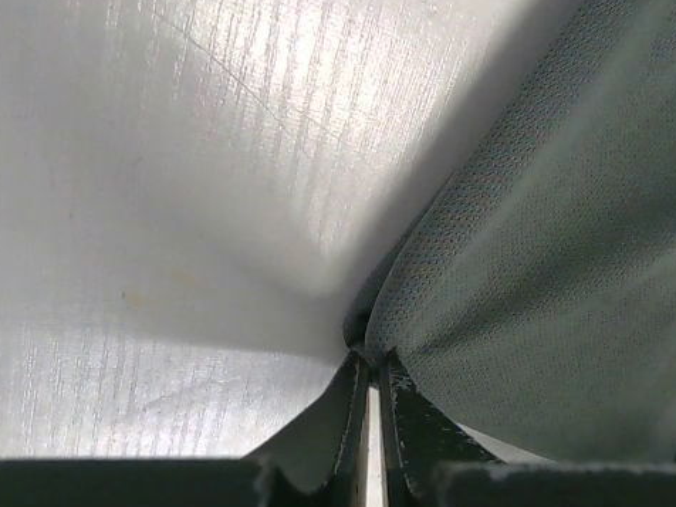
The camera depth at the point at [247, 313] is 12.9 centimeters.
From the viewpoint of this photo, the point at [659, 122] is 14.6 centimeters away.
The straight-line distance between the point at [659, 122] and the point at [300, 377] is 11.8 centimeters.
Weighing the point at [590, 459] against the point at [112, 173] for camera distance, the nearer is the point at [112, 173].
